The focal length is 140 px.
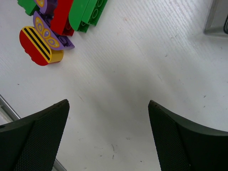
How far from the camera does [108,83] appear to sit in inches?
9.14

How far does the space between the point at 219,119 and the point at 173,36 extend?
0.464ft

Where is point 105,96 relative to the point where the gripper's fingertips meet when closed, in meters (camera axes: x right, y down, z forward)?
(-0.009, -0.002, 0.091)

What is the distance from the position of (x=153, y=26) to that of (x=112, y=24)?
58 mm

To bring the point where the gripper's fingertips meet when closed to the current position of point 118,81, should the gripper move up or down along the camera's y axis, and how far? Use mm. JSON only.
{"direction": "up", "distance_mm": 25}

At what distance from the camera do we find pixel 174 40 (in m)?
0.190

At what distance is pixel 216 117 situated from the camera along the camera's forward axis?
207 millimetres

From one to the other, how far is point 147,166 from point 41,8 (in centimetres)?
31.3

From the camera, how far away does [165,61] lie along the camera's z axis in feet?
0.659

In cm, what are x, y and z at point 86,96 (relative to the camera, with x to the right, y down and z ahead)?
(-4.9, 1.5, 24.9)

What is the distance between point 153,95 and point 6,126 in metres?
0.188

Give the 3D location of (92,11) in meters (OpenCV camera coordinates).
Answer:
(-0.027, -0.098, 0.178)

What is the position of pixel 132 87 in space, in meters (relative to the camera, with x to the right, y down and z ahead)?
(0.029, 0.000, 0.224)

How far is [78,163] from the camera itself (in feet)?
1.002

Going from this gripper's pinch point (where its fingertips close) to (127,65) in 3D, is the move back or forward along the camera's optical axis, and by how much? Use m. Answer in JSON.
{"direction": "forward", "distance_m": 0.067}

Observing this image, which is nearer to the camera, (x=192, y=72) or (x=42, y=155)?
(x=42, y=155)

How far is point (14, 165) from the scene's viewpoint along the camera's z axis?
0.073 metres

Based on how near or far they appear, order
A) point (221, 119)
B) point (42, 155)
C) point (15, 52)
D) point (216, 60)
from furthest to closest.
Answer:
point (15, 52), point (221, 119), point (216, 60), point (42, 155)

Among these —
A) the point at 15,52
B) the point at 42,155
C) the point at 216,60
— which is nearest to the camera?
the point at 42,155

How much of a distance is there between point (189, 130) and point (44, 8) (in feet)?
0.724

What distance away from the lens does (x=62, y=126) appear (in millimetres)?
132

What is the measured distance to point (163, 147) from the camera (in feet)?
0.339

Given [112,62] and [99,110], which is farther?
[99,110]

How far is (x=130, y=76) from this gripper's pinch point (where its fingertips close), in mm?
84

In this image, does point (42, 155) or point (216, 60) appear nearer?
point (42, 155)

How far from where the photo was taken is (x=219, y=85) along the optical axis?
0.634 ft

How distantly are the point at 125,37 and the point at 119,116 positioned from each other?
132 mm
